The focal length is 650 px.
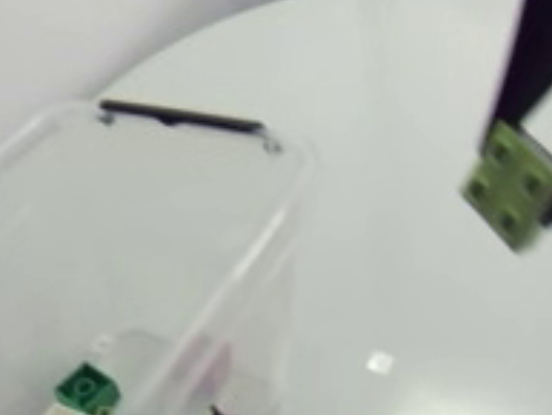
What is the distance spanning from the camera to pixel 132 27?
2.790ft

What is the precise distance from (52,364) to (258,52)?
528 mm

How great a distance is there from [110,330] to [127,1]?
1.721 ft

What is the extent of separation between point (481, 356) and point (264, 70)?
0.463 meters

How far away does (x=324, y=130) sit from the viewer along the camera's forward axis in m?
0.668

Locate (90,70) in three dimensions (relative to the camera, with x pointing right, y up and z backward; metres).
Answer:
(-0.229, 0.177, -0.792)

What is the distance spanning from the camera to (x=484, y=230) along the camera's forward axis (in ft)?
1.752

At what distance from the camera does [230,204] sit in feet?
1.226

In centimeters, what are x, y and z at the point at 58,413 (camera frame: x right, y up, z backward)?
(-13.6, -13.4, -38.8)

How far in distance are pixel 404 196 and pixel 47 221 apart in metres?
0.321

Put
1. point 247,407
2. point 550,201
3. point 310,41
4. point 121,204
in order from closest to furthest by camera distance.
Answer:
point 550,201
point 247,407
point 121,204
point 310,41

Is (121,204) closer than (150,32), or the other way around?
(121,204)

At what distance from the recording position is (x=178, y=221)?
0.403 meters

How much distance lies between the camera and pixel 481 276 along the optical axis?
1.623ft

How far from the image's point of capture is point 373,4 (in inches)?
36.07

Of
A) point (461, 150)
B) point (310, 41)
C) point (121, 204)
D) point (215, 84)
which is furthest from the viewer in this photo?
point (310, 41)

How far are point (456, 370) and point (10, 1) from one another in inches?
22.78

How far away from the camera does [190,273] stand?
43.0 centimetres

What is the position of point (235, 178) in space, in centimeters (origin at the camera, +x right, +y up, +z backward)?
(-2.2, 1.5, -35.9)

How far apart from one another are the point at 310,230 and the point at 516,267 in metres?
0.178

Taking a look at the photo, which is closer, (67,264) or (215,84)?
(67,264)

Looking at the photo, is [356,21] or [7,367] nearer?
[7,367]

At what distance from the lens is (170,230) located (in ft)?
1.349
